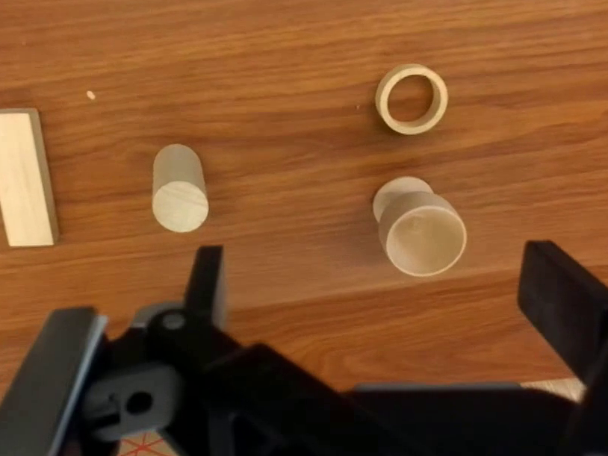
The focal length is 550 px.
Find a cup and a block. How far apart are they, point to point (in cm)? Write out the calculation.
Cup: pixel (424, 239), depth ≈ 34.0 cm
Block: pixel (19, 179), depth ≈ 35.5 cm
Gap across the image ≈ 26.1 cm
Depth gap = 35.5 − 34.0 = 1.5 cm
Total distance = √(gap across the image² + depth gap²) = √(26.1² + 1.5²) = 26.1 cm
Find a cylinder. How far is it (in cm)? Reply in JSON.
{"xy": [180, 190], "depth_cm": 31.0}
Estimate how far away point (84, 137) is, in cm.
36.4
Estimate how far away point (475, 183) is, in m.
0.384
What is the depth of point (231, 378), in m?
0.092
